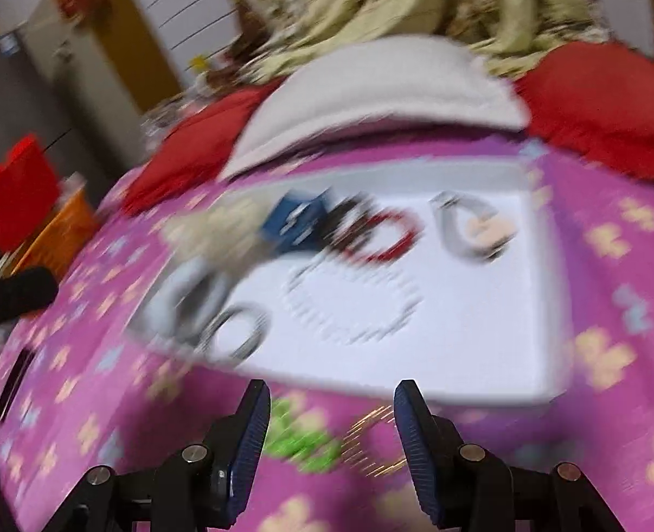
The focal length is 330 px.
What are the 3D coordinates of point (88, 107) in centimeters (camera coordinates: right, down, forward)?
(-126.7, -89.8, 131.3)

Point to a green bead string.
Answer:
[305,443]

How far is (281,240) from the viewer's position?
281 mm

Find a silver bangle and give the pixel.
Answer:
[237, 331]

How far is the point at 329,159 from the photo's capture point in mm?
430

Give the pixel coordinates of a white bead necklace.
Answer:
(351, 310)

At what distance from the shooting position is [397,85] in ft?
1.161

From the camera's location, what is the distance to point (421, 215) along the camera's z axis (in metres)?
0.281

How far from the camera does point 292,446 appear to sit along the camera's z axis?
17.6 centimetres

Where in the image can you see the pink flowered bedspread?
(649, 353)

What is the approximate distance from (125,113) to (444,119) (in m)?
1.629

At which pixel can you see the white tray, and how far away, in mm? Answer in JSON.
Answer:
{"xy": [487, 386], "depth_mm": 161}

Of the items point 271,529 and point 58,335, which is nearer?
point 271,529

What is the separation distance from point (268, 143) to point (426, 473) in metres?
0.453

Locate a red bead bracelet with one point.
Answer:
(386, 239)

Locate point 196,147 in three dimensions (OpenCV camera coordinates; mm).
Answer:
(-234, -218, 547)

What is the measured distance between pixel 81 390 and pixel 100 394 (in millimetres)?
50

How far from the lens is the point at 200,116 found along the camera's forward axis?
580 millimetres

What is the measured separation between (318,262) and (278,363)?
3.75 inches

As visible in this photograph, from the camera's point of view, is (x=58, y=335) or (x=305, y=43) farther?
(x=305, y=43)

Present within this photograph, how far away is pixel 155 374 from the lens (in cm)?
25.9

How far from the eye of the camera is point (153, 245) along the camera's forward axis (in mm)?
455

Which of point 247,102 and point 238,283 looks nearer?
point 238,283
